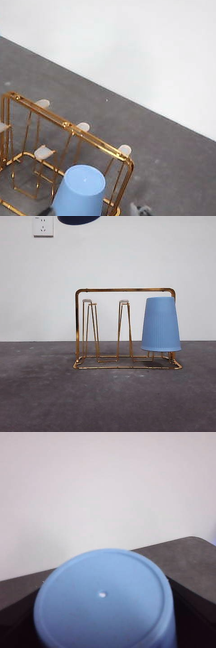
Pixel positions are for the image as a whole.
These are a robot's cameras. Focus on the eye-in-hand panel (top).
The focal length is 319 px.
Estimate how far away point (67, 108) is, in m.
0.778
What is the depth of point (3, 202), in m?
0.534
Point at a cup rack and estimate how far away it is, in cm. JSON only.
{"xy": [20, 169], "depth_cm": 59.9}
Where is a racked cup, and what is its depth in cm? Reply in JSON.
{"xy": [77, 207], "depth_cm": 41.0}
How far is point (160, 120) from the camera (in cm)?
84.0
